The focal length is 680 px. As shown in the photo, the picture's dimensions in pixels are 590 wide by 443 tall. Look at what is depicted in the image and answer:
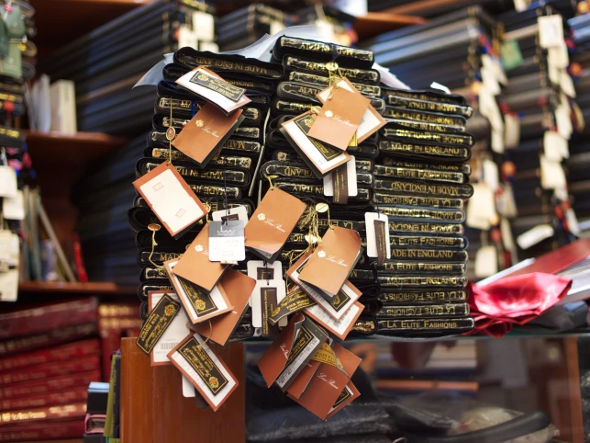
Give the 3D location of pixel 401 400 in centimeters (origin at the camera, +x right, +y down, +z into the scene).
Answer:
(23, 38, 143)

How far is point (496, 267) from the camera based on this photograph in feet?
8.13

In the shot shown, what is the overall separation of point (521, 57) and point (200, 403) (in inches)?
80.7

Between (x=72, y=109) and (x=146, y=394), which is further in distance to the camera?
(x=72, y=109)

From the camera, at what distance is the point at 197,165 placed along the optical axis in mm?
1210

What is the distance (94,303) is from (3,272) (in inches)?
14.4

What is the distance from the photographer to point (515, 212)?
260 cm

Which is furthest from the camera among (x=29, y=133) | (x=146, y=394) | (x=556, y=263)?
(x=29, y=133)

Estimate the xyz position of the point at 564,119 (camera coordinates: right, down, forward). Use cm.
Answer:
(104, -39, 259)

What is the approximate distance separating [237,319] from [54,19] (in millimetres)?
2073

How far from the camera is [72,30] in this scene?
2.84 metres

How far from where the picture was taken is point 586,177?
2.70 metres

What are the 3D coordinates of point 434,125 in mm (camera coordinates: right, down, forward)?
(292, -200, 1411)

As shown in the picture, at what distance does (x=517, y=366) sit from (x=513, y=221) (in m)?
1.21

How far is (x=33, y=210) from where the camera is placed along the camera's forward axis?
2499 mm

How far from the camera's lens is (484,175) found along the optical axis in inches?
97.6

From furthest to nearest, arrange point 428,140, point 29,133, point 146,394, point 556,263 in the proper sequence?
1. point 29,133
2. point 556,263
3. point 428,140
4. point 146,394

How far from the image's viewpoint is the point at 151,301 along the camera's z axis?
112cm

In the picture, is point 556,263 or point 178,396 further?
point 556,263

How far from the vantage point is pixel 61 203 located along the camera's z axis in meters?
2.99

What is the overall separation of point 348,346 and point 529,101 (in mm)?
1666

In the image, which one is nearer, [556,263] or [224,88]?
[224,88]

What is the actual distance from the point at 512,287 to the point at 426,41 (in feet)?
4.38
